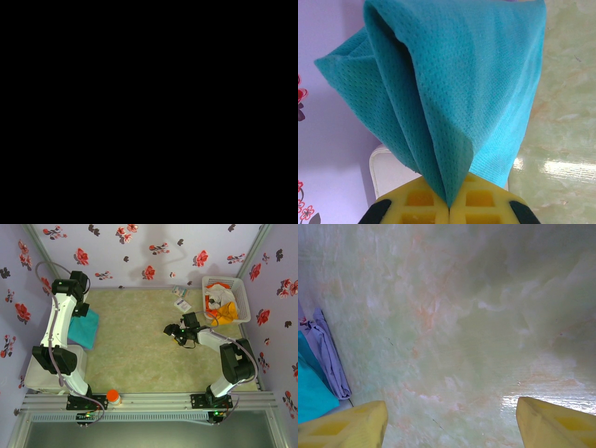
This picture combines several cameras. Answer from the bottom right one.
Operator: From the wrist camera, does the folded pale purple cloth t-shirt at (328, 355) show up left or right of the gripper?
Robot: The answer is left.
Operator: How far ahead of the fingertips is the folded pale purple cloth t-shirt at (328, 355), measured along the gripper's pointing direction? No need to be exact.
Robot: About 29 cm, forward only.
